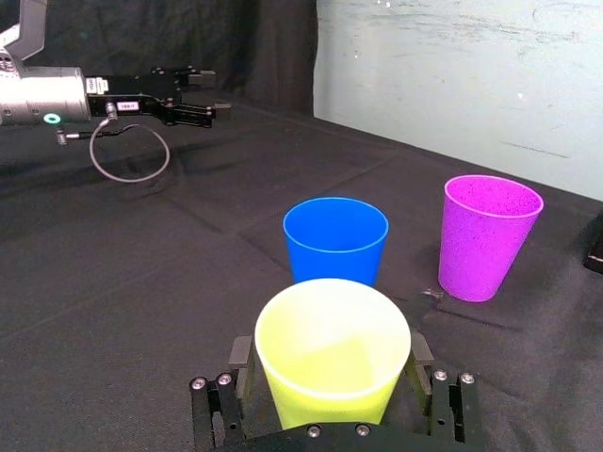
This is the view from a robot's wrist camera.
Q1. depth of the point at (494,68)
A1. About 26.8 in.

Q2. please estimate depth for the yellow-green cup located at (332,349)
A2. Looks like 7.3 in.

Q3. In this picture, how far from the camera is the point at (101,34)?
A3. 28.5 in from the camera.

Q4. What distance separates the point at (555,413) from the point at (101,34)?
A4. Roughly 35.3 in.

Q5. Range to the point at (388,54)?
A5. Looks like 32.9 in.

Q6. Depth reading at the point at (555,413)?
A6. I'd say 8.2 in.

